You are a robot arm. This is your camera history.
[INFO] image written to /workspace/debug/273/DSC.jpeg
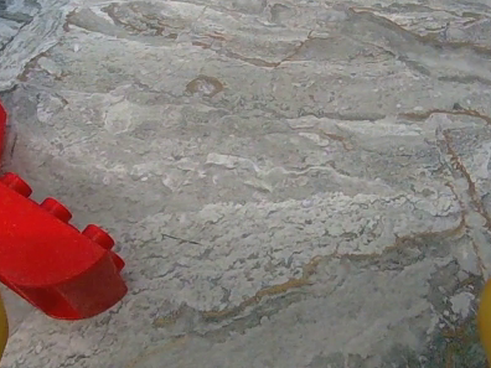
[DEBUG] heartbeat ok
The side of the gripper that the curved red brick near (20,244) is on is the left.
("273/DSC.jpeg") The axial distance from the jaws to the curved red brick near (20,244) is 0.031 meters.
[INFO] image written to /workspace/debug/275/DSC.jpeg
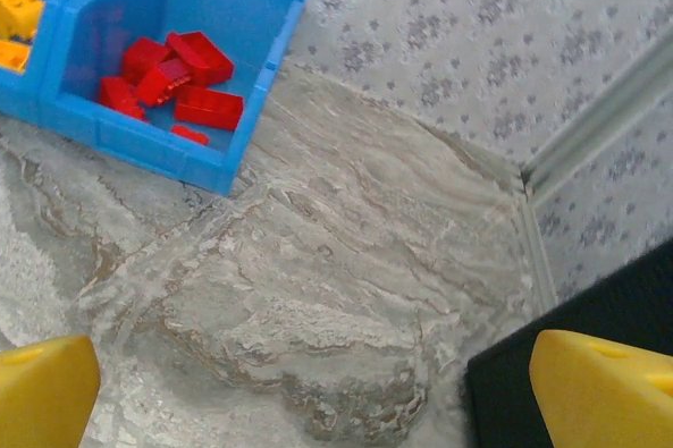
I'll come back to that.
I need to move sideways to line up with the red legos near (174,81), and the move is 0.122 meters to the left.
